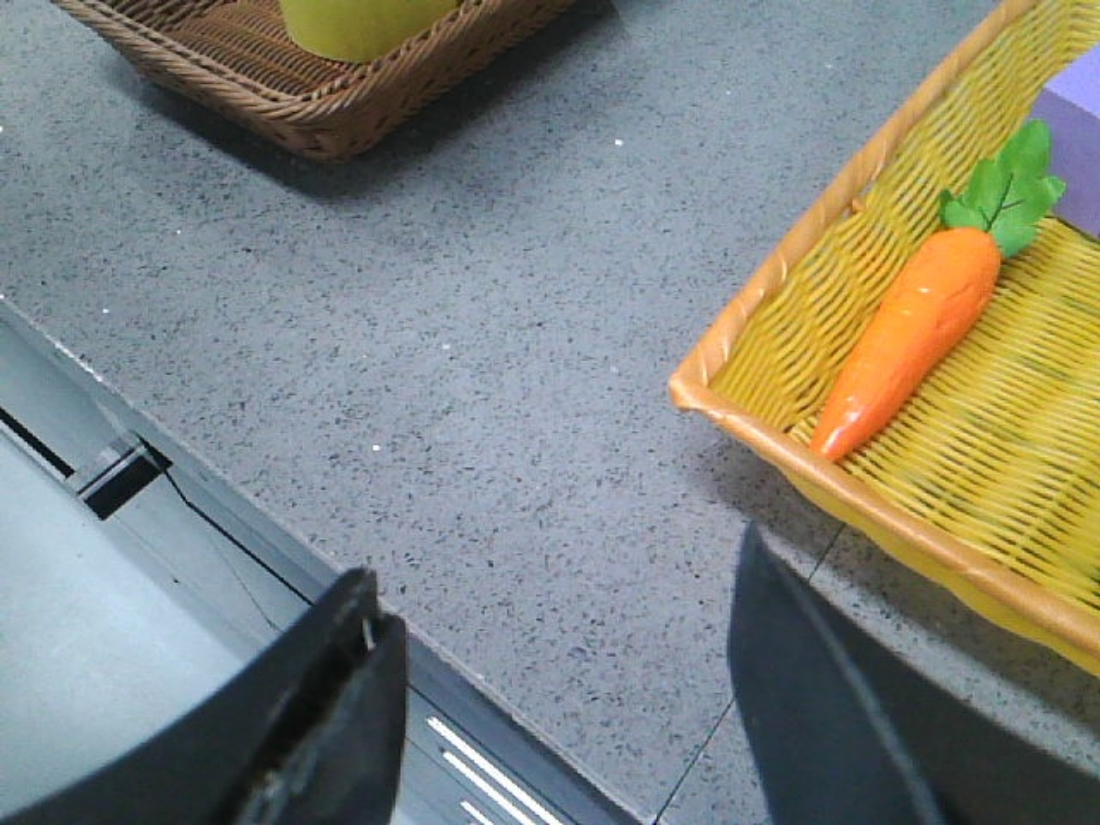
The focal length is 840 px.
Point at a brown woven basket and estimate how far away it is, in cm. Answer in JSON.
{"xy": [174, 52], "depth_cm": 43.8}
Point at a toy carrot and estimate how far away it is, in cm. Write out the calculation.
Position in the image: (941, 291)
Edge pixels: (902, 268), (975, 319)
Apparent span = √((975 − 902)² + (319 − 268)²) = 89 px
True span ≈ 3.7 cm
Distance from the camera = focal length × true span ÷ apparent span = 840 × 3.7 ÷ 89 = 34.9 cm
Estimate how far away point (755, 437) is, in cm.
28.5
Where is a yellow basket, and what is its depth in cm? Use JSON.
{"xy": [975, 488], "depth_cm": 34.3}
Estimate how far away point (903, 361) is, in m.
0.349
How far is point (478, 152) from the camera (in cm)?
48.9
